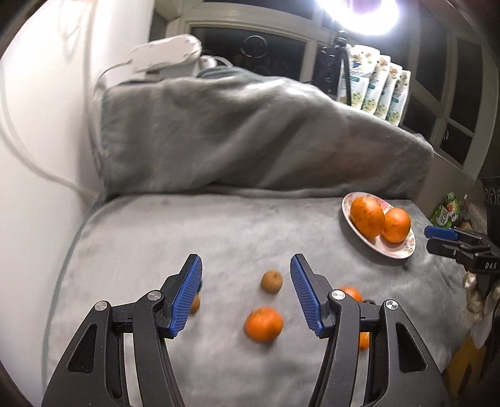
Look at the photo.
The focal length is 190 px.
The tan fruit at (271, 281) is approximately 24 mm in width.
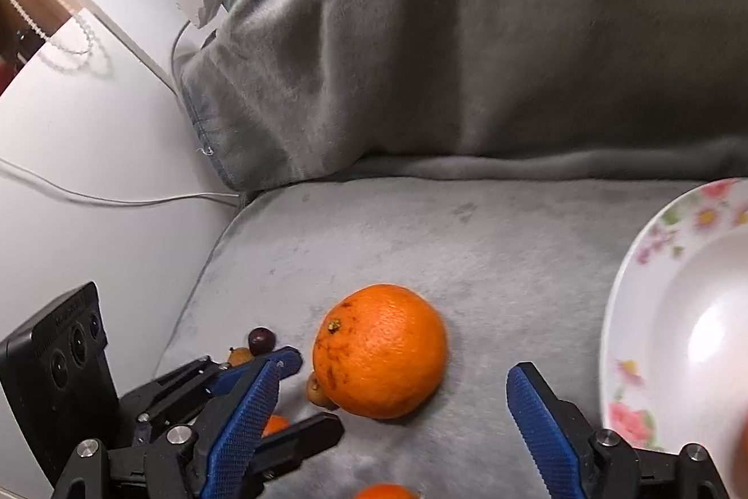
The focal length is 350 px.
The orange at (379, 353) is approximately 68 mm in width.
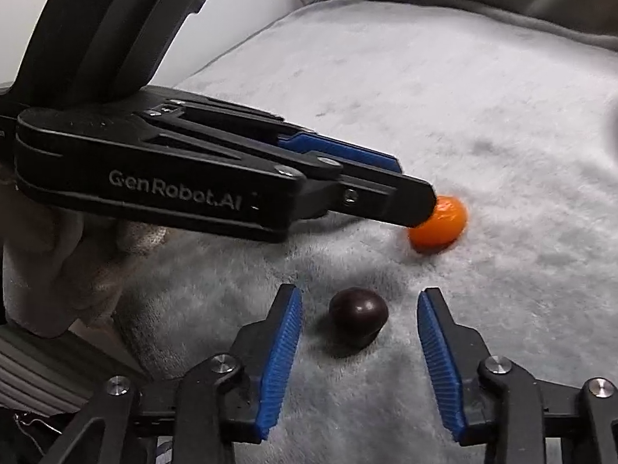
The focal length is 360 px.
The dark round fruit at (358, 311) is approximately 22 mm in width.
